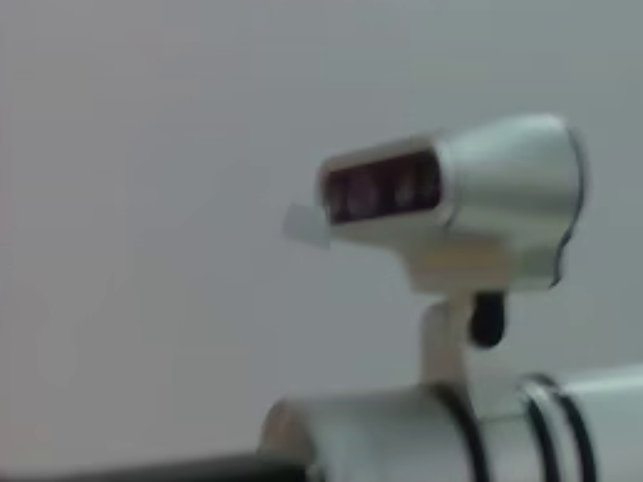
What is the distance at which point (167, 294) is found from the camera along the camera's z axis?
874 millimetres

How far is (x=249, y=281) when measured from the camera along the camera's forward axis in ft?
2.840

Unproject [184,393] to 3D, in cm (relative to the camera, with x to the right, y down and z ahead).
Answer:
(-7.8, 8.8, 86.9)

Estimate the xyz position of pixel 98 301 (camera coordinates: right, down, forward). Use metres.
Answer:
(-0.129, 0.035, 0.882)

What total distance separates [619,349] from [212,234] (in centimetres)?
24.0

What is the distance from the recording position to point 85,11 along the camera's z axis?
2.924 ft

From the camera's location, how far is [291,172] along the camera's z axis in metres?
0.864

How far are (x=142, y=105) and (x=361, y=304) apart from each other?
172mm

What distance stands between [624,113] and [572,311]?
113 mm

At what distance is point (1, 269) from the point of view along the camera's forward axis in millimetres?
893

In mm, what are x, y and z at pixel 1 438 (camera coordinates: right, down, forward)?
(-186, 115, 889)

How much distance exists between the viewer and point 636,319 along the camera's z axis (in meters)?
0.823

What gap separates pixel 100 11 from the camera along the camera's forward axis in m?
0.890

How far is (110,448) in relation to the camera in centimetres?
87.6

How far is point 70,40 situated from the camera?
0.892m
